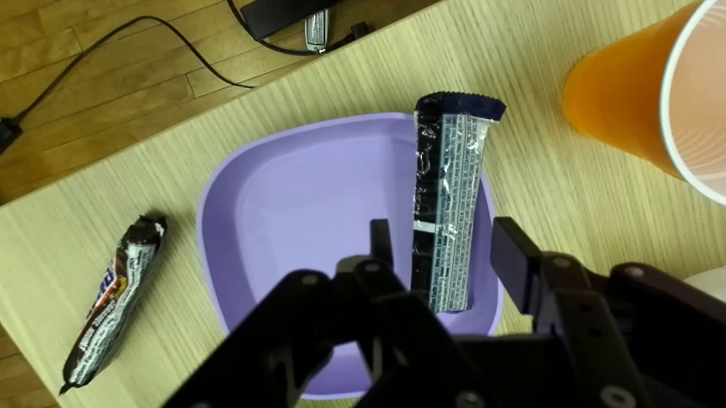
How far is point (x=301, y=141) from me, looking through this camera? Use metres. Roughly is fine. 0.26 meters, roughly.
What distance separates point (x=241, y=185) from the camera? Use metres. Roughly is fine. Somewhere near 0.27 meters.
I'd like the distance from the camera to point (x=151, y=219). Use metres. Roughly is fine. 0.27 meters.
